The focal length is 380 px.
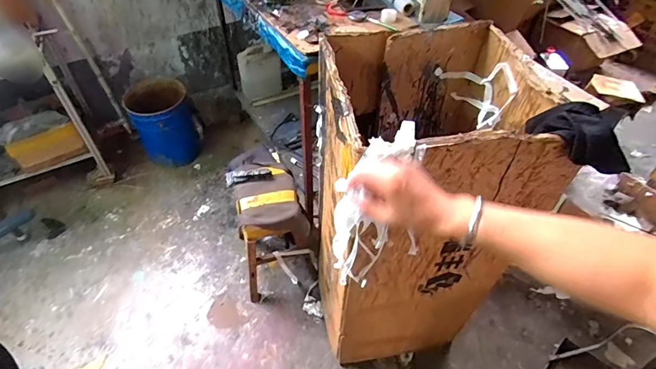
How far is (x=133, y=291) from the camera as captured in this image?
144.0 cm

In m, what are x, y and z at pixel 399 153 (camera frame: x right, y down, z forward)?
(0.109, -0.048, 0.594)

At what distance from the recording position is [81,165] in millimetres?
1654

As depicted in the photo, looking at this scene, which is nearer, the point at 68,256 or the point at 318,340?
the point at 318,340

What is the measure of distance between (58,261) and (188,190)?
0.58 metres

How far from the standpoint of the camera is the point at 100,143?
6.326 ft

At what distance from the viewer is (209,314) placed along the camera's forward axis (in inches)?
53.62

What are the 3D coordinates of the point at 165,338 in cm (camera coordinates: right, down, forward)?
(-57.5, 54.5, 131.8)

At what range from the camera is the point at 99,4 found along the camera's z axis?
5.050ft

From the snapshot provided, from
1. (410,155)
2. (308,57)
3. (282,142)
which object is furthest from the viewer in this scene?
(282,142)

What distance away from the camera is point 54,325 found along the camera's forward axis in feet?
4.46

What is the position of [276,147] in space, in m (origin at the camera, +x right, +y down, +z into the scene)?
(-0.233, -0.167, 1.690)

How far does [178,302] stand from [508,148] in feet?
4.13

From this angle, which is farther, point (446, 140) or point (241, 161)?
point (241, 161)

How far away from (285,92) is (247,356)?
1198 millimetres

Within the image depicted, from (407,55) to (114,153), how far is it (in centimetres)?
171.0

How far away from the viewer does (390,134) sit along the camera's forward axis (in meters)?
1.07

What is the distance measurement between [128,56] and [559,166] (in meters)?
1.78

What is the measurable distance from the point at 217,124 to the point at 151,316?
3.211 feet

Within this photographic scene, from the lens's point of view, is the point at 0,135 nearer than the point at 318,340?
No

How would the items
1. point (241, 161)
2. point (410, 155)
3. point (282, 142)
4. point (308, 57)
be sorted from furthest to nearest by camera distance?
1. point (282, 142)
2. point (241, 161)
3. point (308, 57)
4. point (410, 155)

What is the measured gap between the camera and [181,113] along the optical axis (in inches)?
72.48

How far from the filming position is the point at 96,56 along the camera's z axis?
5.717 feet
